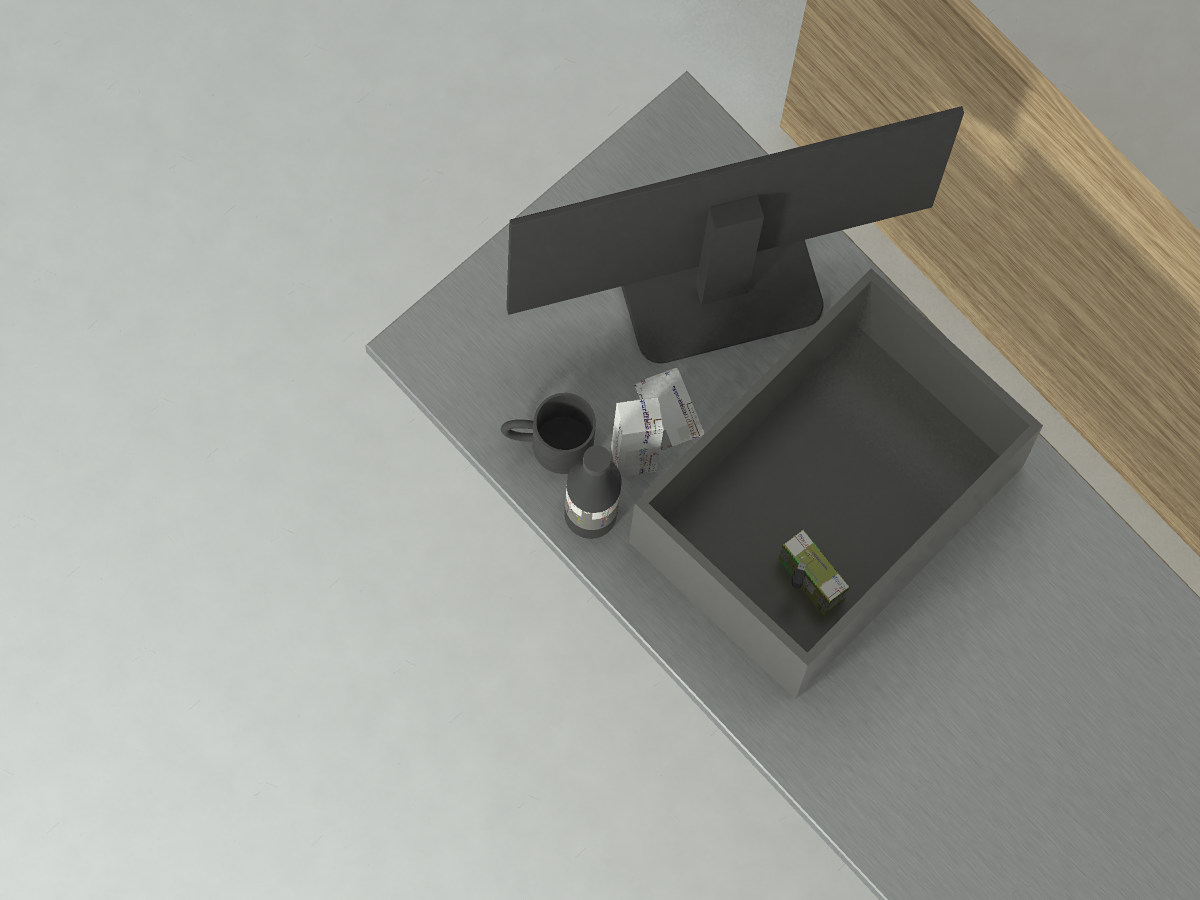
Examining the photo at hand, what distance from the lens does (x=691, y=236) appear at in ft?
14.75

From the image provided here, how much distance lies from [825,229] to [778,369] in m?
0.21

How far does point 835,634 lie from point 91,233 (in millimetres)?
1390

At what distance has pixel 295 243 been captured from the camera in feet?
17.47

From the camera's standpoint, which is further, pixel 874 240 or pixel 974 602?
pixel 874 240

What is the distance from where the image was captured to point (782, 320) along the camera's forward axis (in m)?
4.66

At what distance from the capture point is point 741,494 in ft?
15.13

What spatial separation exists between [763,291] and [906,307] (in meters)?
0.23

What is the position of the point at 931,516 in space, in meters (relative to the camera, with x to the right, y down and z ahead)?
(0.377, 0.076, 4.612)

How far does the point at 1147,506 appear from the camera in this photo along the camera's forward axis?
5.26m

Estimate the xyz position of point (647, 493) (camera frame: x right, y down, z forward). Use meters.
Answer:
(0.052, 0.048, 4.436)

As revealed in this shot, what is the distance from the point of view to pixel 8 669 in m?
5.16

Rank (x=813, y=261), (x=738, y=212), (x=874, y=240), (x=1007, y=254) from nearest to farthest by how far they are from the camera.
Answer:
(x=738, y=212), (x=813, y=261), (x=1007, y=254), (x=874, y=240)

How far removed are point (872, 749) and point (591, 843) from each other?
0.68 m

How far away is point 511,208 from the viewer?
210.52 inches

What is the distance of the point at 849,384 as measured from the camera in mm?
4652

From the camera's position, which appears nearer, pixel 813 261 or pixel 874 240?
pixel 813 261
